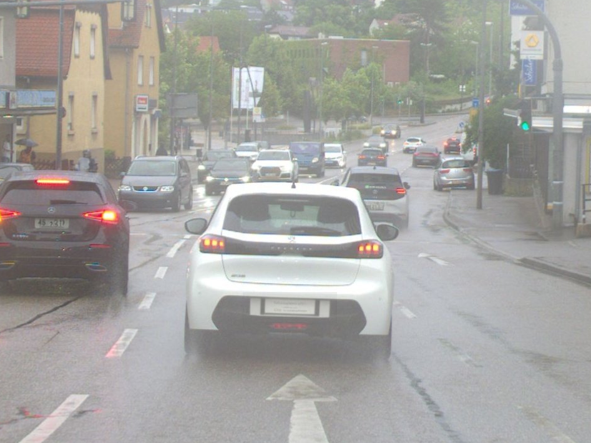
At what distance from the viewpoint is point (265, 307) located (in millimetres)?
16406

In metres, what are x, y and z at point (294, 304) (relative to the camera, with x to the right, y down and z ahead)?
(0.00, 0.63, 16.36)

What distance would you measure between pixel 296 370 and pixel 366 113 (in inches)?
80.2

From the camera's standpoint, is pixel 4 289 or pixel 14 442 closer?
pixel 14 442

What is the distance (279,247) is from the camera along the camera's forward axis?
53.9 feet

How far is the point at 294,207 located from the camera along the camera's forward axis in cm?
1663

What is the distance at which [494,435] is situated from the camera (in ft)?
42.1

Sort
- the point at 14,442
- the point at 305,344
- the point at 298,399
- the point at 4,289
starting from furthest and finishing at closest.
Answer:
the point at 4,289 → the point at 305,344 → the point at 298,399 → the point at 14,442

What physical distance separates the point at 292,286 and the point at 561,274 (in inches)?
672

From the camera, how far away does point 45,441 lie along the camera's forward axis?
11722 mm

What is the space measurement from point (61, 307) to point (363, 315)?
6.82m

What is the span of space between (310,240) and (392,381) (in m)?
1.25

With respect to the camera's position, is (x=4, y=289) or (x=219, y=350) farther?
(x=4, y=289)

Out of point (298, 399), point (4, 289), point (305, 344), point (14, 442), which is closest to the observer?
point (14, 442)

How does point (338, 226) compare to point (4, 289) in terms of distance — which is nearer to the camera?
point (338, 226)

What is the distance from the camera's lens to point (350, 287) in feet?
54.0

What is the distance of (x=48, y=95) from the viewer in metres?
75.0

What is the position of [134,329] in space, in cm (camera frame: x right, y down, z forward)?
(-149, 99, 1999)

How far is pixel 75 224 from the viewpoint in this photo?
24403 mm

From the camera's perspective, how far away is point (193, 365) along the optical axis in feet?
54.0

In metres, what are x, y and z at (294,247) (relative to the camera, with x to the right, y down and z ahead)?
(-0.01, 0.20, 16.44)

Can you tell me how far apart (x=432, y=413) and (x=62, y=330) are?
672cm

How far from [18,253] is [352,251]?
8.59 meters
